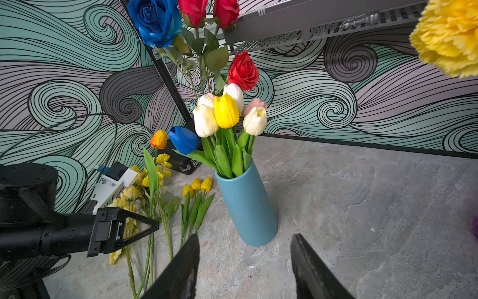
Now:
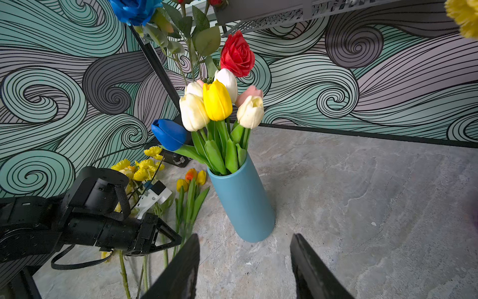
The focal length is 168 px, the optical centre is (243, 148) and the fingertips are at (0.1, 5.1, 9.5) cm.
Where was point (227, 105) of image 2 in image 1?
[235, 115]
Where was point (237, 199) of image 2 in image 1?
[242, 202]
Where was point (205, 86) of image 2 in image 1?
[216, 99]
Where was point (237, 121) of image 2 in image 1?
[243, 129]
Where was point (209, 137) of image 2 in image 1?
[217, 143]
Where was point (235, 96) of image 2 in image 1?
[241, 107]
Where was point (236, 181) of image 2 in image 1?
[241, 183]
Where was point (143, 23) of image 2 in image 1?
[165, 45]
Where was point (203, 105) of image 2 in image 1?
[214, 115]
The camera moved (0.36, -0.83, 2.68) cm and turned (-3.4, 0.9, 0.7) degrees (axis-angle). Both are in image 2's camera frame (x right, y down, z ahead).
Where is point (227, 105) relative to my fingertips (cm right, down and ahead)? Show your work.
In image 1: (235, 115)
Lens distortion: small
Without the rotation = (235, 115) rotated by (3.4, -0.9, -0.7) degrees = (232, 105)
Shift in x = 232 - 227 = 5 px, too small to triangulate
Depth by eye ≈ 20.4 cm
Right of the camera ≈ -1.9 cm
Down from the camera ≈ -4.8 cm
Offset = (right, down, depth) - fingertips = (-1.9, -4.8, 20.4) - (0.1, 5.1, 9.5) = (-2.0, -9.9, 10.9) cm
Between the fingers? no
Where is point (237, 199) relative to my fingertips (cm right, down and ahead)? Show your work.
In image 1: (242, 202)
Lens distortion: small
Without the rotation = (242, 202) rotated by (3.4, -0.9, -0.7) degrees = (240, 191)
Shift in y = 191 - 199 = -8 px, too small to triangulate
Depth by eye ≈ 28.8 cm
Right of the camera ≈ -0.9 cm
Down from the camera ≈ 8.3 cm
Offset = (right, down, depth) - fingertips = (-0.9, 8.3, 28.8) - (0.1, 5.1, 9.5) = (-1.0, 3.2, 19.3) cm
Between the fingers? no
